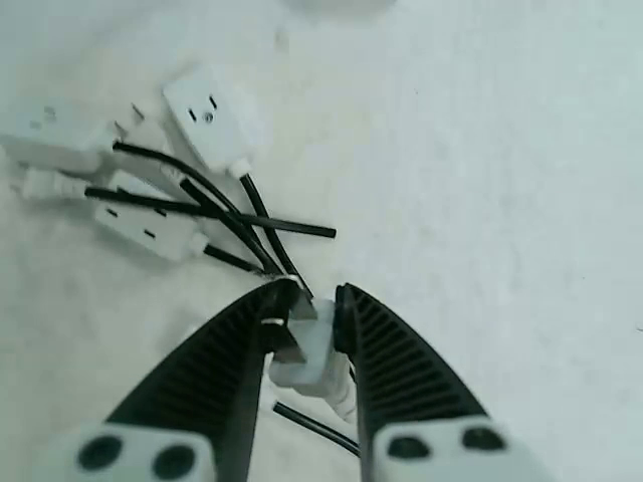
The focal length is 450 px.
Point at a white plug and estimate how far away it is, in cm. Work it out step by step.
Pixel: (202, 110)
Edges: (183, 76), (238, 177)
Apparent size = sqrt((238 - 183)^2 + (177 - 76)^2) = 115 px
True size ≈ 5.4 cm
Depth = focal length * true size / apparent size = 450 * 5.4 / 115 = 21.1 cm
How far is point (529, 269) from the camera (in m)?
0.233
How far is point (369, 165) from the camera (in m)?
0.237
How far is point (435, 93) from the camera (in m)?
0.236
